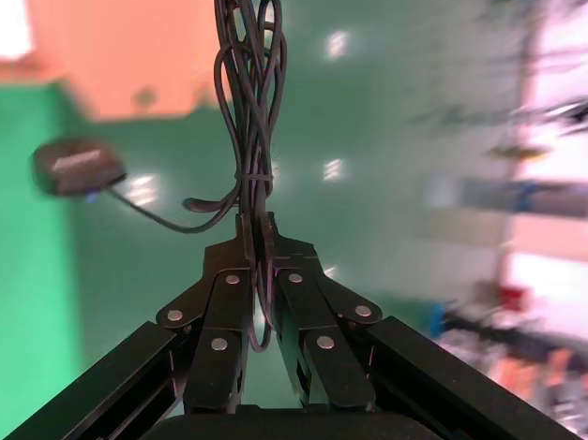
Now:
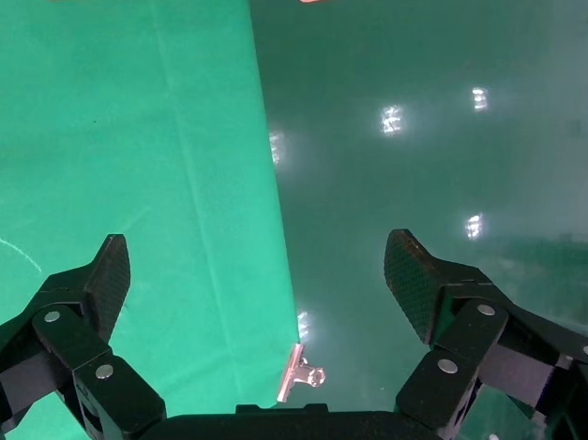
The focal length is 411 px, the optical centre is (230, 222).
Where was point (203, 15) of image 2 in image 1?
[9, 118]
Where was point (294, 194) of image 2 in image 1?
[101, 287]
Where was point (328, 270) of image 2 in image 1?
hidden
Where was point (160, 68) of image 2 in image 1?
out of view
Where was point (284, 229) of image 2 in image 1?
[89, 321]
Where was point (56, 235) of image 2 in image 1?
out of view
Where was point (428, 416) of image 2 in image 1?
on the gripper
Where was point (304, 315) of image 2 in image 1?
hidden
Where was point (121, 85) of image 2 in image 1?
out of view
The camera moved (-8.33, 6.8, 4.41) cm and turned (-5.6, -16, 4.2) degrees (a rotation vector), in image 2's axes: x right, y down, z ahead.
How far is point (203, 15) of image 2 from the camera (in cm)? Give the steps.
In image 1: (9, 118)
Lens distortion: small
Corrected for the turn = (9, 118) rotated by (5.6, 16, -4.2) degrees = (129, 98)
Parallax in y = 98 - 15 = 83 px
Pixels from centre = 98 - 222 = -124 px
Depth = (focal length · move down - pixels from centre · move ahead) / parallax = (411 · 6.8 - (-124) · 4.41) / 83 = (2794.8 - (-546.84)) / 83 = 3341.64 / 83 = 40.3 cm
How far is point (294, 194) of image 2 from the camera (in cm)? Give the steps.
In image 1: (101, 287)
Lens distortion: small
Corrected for the turn = (101, 287) rotated by (5.6, 16, -4.2) degrees = (224, 249)
Parallax in x = 224 - 294 = -70 px
Pixels from centre = 224 - 230 = -6 px
Depth = (focal length · move right - pixels from centre · move ahead) / parallax = (411 · (-8.33) - (-6) · 4.41) / (-70) = (-3423.63 - (-26.46)) / (-70) = -3397.17 / (-70) = 48.5 cm
